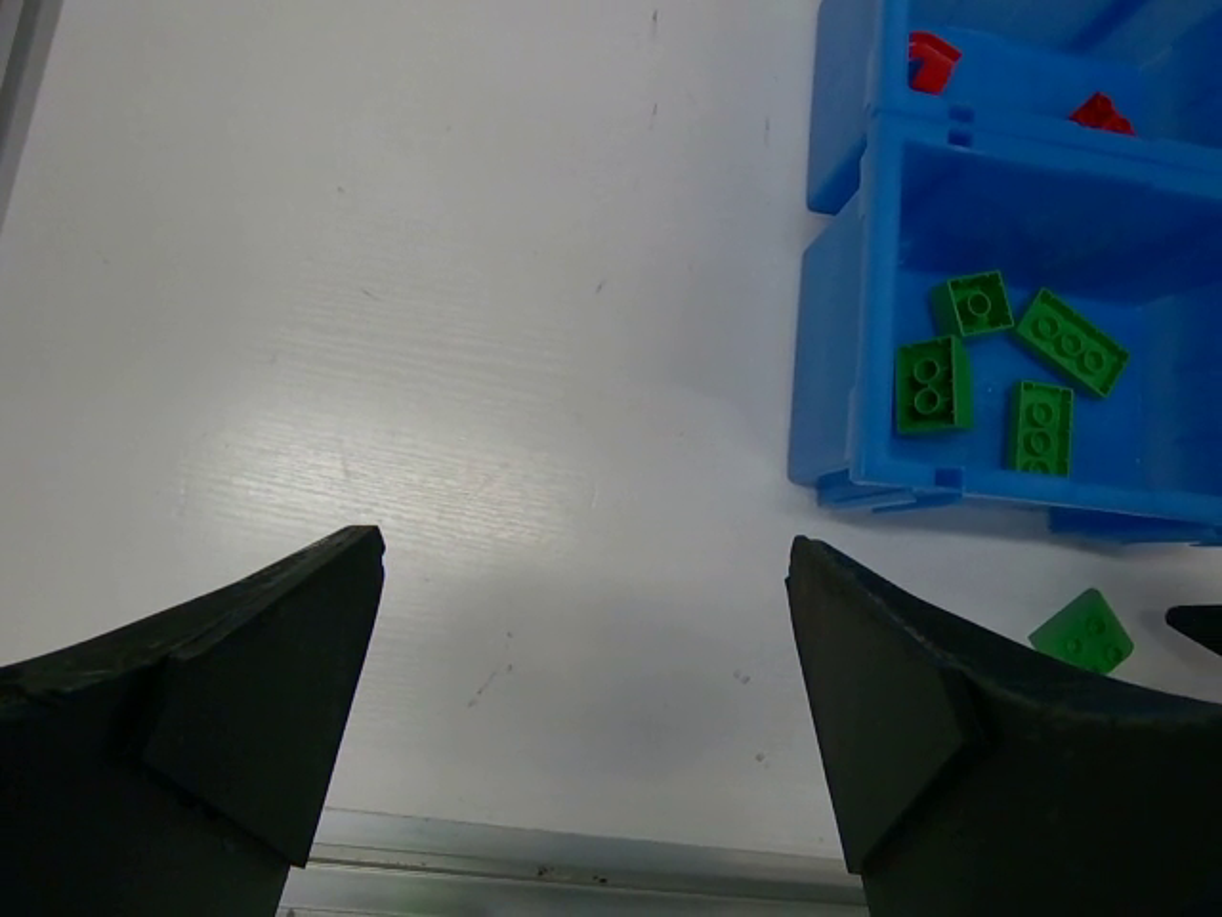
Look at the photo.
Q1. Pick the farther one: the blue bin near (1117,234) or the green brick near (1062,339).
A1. green brick

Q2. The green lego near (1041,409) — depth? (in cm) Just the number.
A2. 40.5

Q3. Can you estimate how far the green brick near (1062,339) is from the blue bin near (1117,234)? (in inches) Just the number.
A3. 2.7

